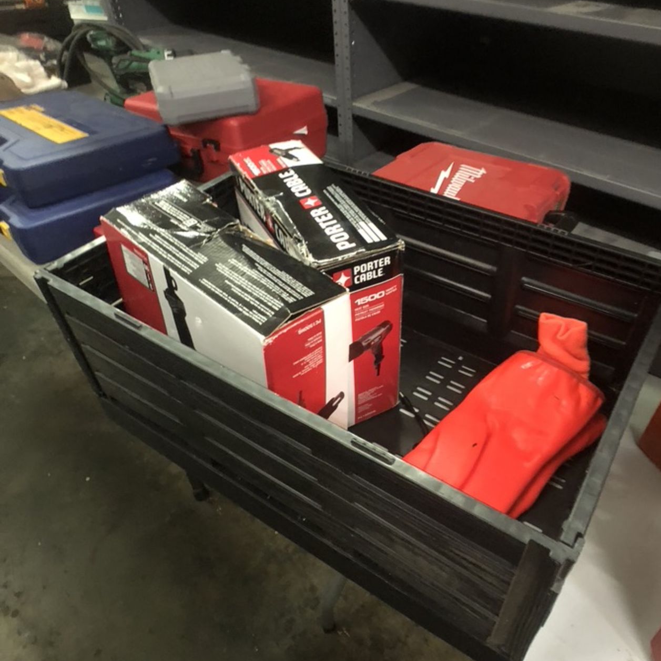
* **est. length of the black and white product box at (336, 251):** 34.1 cm
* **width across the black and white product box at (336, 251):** 10.1 cm
